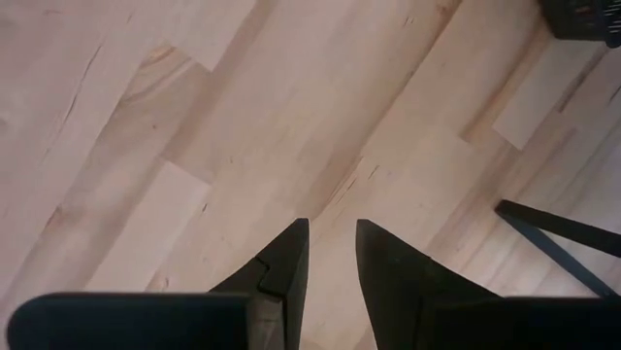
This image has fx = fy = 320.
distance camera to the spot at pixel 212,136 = 256 millimeters
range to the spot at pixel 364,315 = 309 millimeters
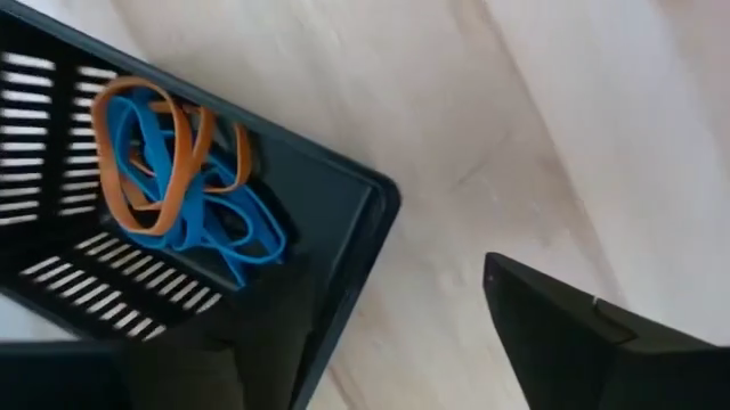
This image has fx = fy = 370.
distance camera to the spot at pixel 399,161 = 154 millimeters
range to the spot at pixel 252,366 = 64 millimeters
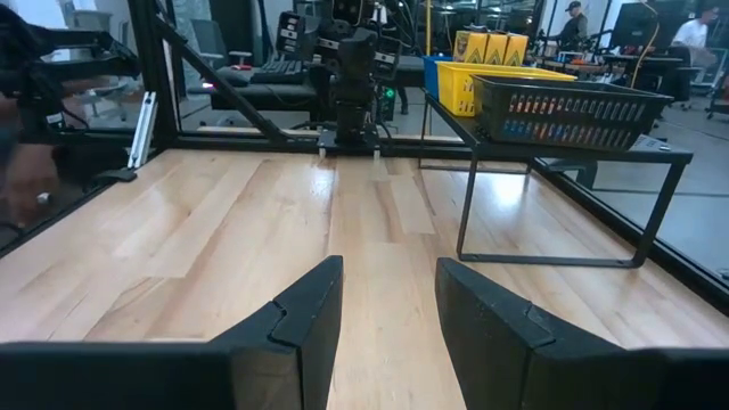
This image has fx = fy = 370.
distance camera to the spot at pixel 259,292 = 350 millimeters
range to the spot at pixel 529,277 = 391 millimeters
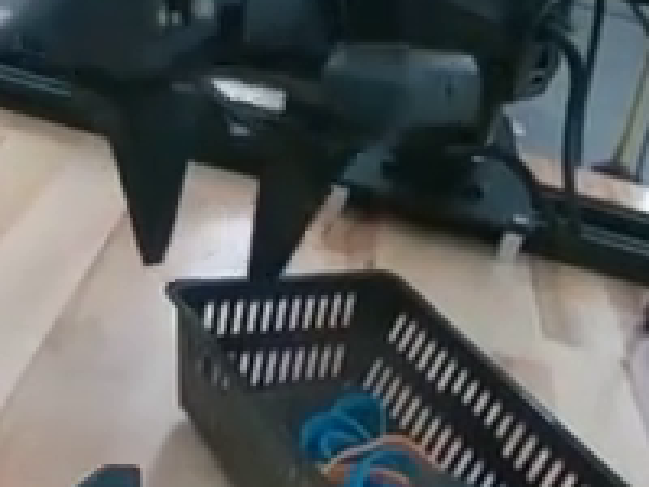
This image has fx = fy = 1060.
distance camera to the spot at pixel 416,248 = 623 millimeters
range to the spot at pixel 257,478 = 370 millimeters
